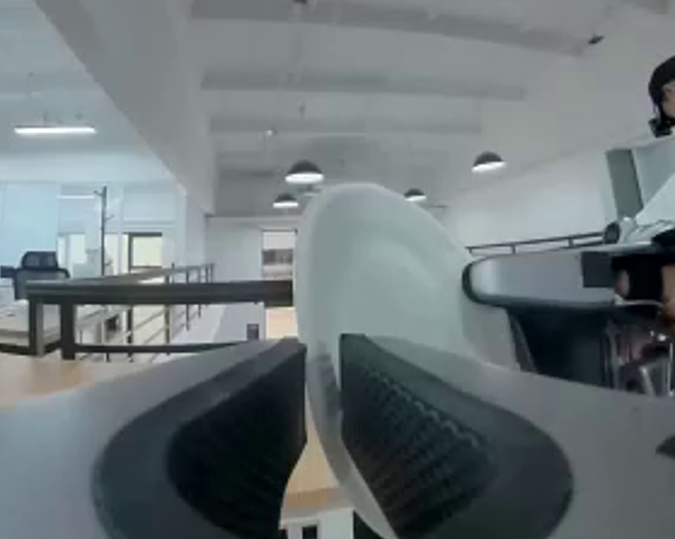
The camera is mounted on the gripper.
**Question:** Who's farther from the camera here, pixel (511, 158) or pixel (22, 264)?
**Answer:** pixel (511, 158)

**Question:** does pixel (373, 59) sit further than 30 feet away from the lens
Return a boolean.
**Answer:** false

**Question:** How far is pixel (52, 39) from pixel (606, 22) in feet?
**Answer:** 25.6 feet

